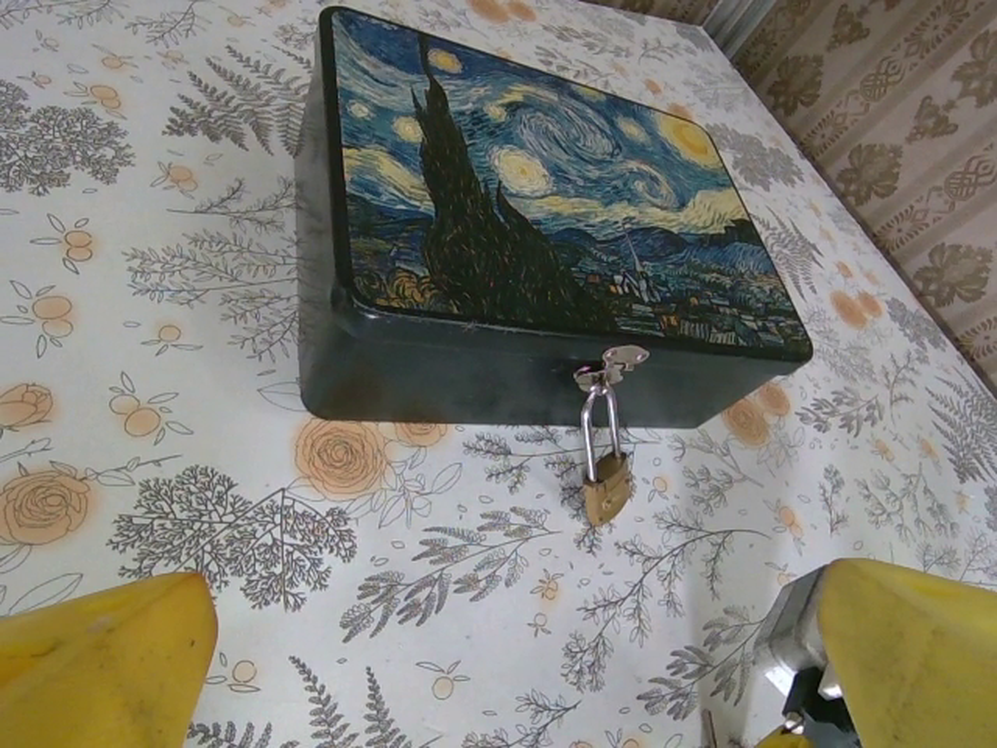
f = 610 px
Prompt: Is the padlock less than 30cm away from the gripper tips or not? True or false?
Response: true

